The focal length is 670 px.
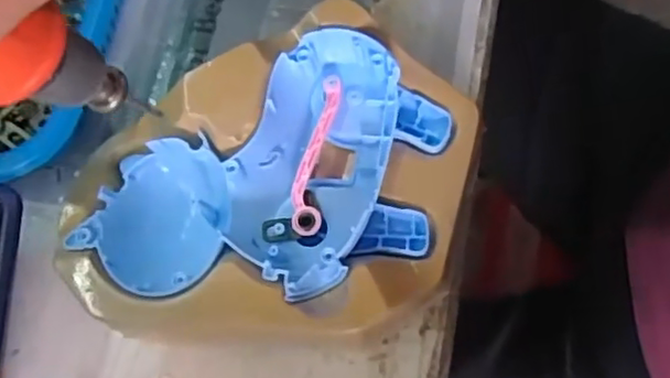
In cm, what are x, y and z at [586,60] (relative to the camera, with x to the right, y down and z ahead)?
(20.8, -10.7, 54.7)

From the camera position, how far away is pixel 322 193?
0.32 m

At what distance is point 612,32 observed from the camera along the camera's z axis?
1.782ft

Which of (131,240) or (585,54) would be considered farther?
(585,54)

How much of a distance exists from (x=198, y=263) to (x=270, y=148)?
0.06m

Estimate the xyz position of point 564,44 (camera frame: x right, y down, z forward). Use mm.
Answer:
(191, -120, 550)

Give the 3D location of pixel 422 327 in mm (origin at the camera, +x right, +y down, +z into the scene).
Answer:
(43, 67, 328)

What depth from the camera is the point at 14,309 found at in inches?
13.73

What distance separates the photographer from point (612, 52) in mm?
543

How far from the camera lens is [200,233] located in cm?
32.3

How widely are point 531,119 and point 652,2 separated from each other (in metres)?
0.79

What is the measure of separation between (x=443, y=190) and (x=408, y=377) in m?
0.09

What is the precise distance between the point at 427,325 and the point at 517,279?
0.61 m

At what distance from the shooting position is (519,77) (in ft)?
1.82

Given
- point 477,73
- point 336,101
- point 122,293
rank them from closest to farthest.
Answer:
point 122,293, point 336,101, point 477,73

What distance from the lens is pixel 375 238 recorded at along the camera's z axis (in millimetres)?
317

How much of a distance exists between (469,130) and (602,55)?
284 mm

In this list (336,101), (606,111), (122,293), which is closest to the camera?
(122,293)

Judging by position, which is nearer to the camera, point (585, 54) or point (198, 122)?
point (198, 122)

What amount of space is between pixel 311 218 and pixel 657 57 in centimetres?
37.4

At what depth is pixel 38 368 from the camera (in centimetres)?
33.9

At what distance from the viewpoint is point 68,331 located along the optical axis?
13.55 inches
